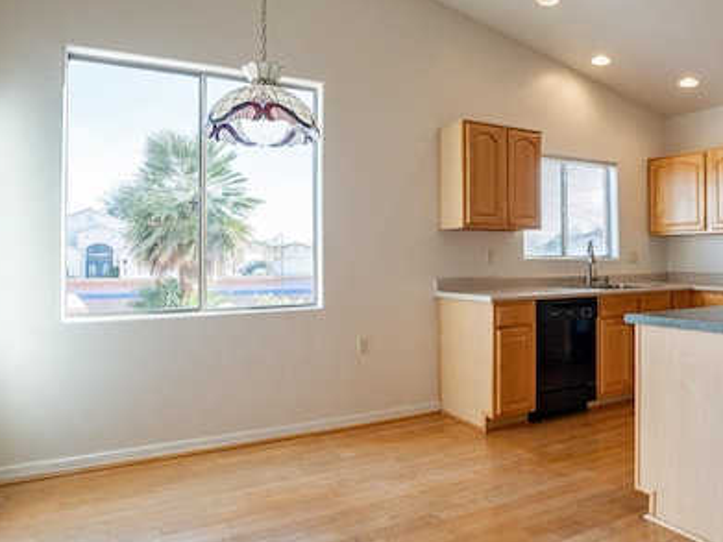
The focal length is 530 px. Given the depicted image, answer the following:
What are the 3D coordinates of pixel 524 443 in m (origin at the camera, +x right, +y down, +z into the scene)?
(1.10, 1.15, 3.53)

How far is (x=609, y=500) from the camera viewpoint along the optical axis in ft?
8.73

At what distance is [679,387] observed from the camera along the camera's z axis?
2.32 metres

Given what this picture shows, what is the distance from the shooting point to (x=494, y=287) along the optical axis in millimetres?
4451

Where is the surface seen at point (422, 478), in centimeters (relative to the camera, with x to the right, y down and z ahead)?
(35, 116, 300)

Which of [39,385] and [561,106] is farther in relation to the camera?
[561,106]

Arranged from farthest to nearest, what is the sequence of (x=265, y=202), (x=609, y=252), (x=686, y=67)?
(x=609, y=252) → (x=686, y=67) → (x=265, y=202)

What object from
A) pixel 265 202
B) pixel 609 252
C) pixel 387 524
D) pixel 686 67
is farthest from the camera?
pixel 609 252

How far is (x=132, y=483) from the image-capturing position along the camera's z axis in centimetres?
300

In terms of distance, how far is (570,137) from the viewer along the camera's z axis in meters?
4.85

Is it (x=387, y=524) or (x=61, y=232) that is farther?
(x=61, y=232)

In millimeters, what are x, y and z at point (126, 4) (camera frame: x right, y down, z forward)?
(-1412, -1612, 3216)

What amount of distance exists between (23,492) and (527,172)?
392 centimetres

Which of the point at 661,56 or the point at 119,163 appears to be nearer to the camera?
the point at 119,163

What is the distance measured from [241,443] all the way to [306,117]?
2.26 metres

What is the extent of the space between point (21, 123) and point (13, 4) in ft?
2.13

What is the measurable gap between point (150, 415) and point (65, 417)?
45 centimetres

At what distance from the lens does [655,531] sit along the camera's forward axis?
2340 mm

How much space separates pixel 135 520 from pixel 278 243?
188cm

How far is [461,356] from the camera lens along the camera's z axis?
4.01m

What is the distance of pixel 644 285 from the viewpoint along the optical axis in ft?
15.7

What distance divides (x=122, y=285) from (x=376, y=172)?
1.89 meters

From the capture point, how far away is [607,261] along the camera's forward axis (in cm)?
514
